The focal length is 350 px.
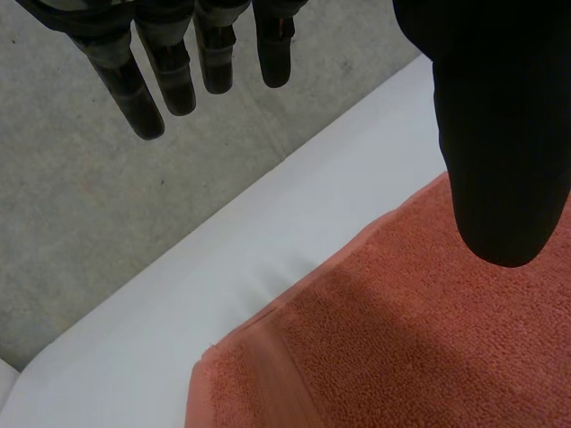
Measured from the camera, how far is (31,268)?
55.0 cm

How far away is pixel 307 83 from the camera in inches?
26.77

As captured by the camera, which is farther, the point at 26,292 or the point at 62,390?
the point at 26,292

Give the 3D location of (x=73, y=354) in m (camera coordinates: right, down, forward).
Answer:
(-0.293, 0.194, 0.481)

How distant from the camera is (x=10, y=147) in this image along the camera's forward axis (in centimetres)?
51.4

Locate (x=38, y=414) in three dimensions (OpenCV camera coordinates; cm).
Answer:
(-28.5, 23.2, 40.2)

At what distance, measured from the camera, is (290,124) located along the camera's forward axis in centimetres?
68.0

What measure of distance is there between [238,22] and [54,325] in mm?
598

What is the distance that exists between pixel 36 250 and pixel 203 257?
10.92 inches

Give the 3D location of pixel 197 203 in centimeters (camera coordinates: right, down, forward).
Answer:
(-15.8, -1.8, 63.3)

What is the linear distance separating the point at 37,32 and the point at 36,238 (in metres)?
0.303

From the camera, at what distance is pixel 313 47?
0.674 m

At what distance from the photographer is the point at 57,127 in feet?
1.744

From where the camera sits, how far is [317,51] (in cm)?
67.9

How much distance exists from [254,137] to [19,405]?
1.726ft

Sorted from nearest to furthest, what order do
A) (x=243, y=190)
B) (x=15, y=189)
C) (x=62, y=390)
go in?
(x=62, y=390) < (x=15, y=189) < (x=243, y=190)

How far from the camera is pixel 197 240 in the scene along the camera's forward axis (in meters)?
0.580

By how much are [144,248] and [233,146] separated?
23.9cm

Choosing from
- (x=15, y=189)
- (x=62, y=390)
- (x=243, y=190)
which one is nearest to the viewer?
(x=62, y=390)

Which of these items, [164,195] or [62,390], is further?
[164,195]

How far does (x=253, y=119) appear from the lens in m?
0.649

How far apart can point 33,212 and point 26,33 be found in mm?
258
